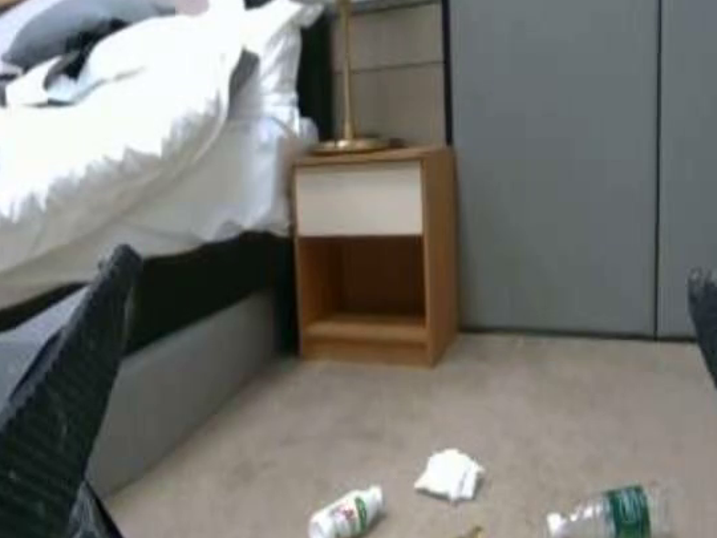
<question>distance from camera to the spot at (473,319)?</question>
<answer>The spot at (473,319) has a depth from the camera of 1.92 m.</answer>
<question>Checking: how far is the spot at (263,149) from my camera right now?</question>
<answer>The spot at (263,149) sits 1.61 m from the camera.</answer>
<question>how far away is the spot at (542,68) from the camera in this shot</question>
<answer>Seen from the camera, the spot at (542,68) lies at a depth of 1.75 m.</answer>
